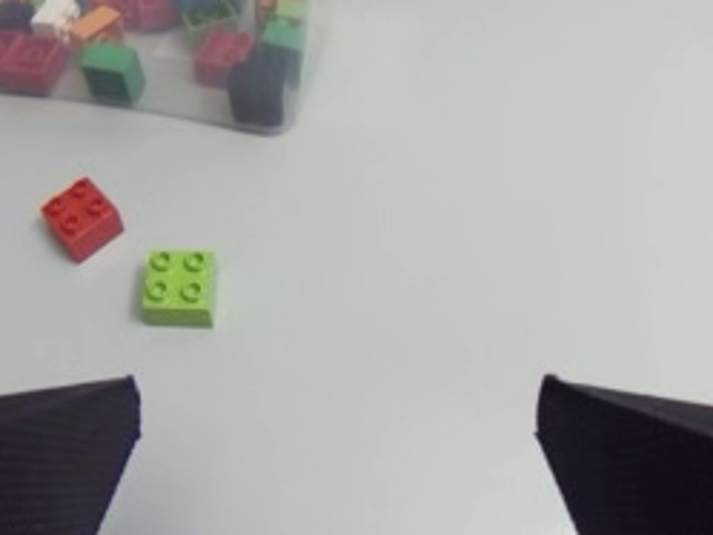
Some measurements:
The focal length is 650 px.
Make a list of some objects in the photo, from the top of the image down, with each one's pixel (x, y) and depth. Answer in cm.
1. orange toy brick: [101, 24]; 32.1 cm
2. green toy brick: [287, 38]; 30.9 cm
3. red toy brick: [224, 50]; 32.2 cm
4. green toy brick: [113, 72]; 35.4 cm
5. red toy brick: [81, 218]; 30.8 cm
6. lime green toy brick: [176, 287]; 29.2 cm

